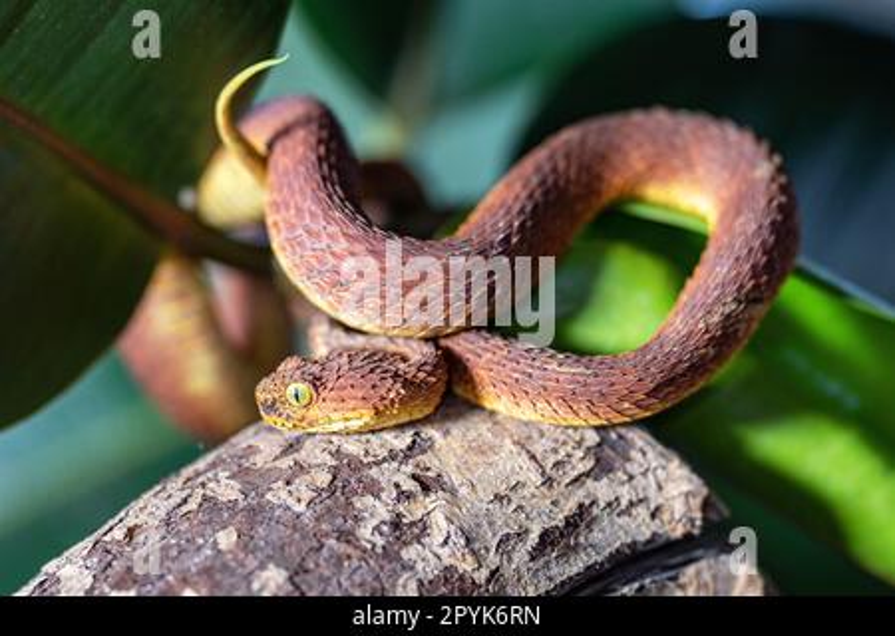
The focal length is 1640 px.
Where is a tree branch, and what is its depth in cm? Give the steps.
Position in the image: (414, 517)
Endpoints: (26, 589), (713, 505)
Size in pixels = √((713 − 26)² + (589 − 505)²) = 692 px
Physical size ≈ 13.5 cm
Depth = focal length × physical size / size in pixels = 1640 × 13.5 / 692 = 32.0 cm
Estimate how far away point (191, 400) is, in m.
0.458
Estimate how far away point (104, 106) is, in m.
0.355
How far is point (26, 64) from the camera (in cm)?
33.3
